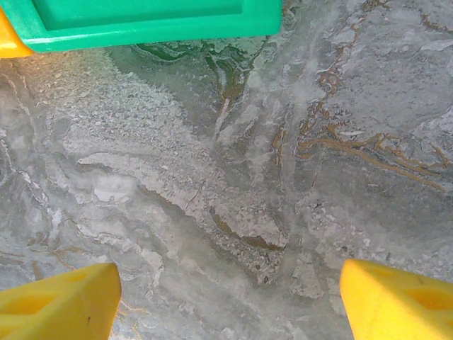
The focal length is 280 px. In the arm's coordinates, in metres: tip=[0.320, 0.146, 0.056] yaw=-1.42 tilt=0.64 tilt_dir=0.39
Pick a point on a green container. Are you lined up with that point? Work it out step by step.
Green container: at (47, 25)
Where the gripper would land, going straight down: (245, 258)
Error right in the image ≈ -0.081 m
Error up in the image ≈ 0.106 m
Image right, in the arm's axes = (cos(yaw), sin(yaw)) = (cos(-1.42), sin(-1.42)) = (0.150, -0.989)
Image up, in the arm's axes = (-sin(yaw), cos(yaw)) = (0.989, 0.150)
Move = error right * image right + error up * image up = -0.081 * (0.150, -0.989) + 0.106 * (0.989, 0.150) = (0.093, 0.096) m
New position = tip + move = (0.320, 0.146) + (0.093, 0.096) = (0.413, 0.242) m
Distance to move = sqrt(0.093^2 + 0.096^2) = 0.134 m
Lined up (within 0.02 m)? 0.134 >= 0.02, so no
